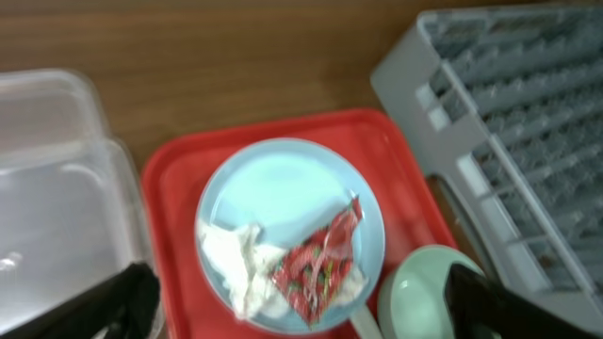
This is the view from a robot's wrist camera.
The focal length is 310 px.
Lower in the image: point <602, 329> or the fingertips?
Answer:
point <602, 329>
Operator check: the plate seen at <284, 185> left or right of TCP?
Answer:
left
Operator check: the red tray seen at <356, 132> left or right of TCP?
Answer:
right
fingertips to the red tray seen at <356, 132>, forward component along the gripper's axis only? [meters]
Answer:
0.294
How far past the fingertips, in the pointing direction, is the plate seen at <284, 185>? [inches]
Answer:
8.4
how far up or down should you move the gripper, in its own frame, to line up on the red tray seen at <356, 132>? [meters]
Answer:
down by 0.053
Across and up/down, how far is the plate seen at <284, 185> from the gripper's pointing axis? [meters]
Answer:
left by 0.019 and down by 0.085
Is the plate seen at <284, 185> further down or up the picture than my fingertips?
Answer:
up
